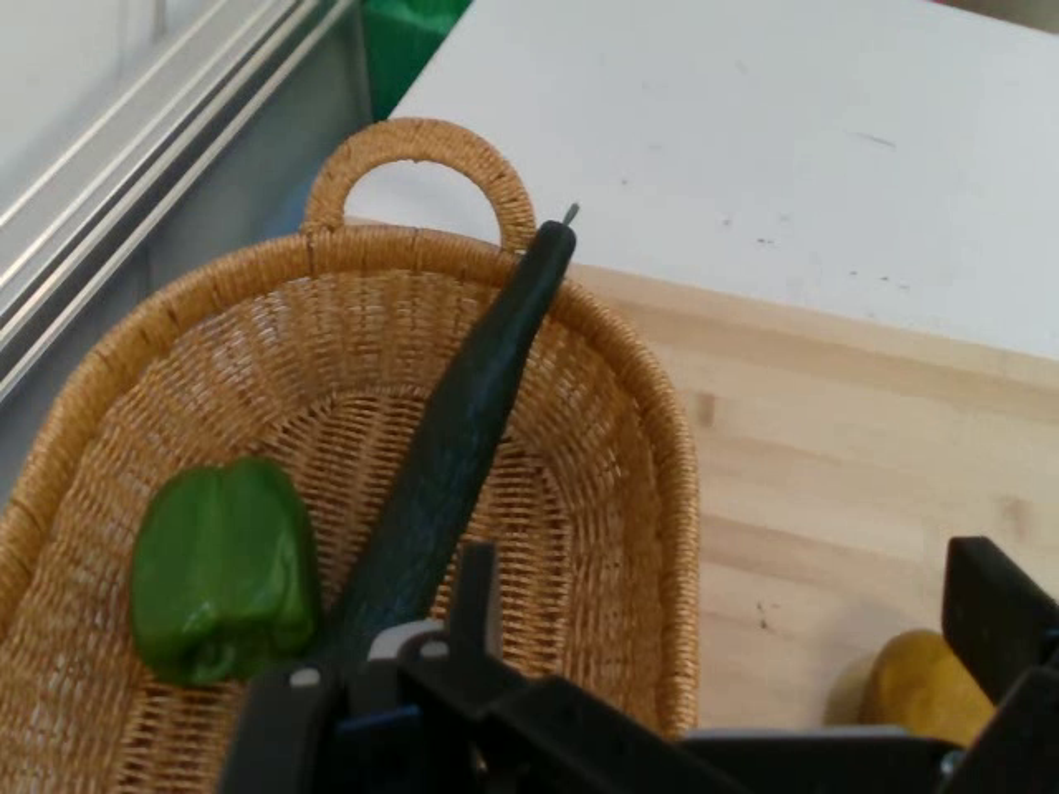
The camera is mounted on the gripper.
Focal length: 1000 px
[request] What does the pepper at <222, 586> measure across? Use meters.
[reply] Around 0.068 meters across.
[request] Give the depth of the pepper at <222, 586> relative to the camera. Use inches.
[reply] Its depth is about 14.5 inches.
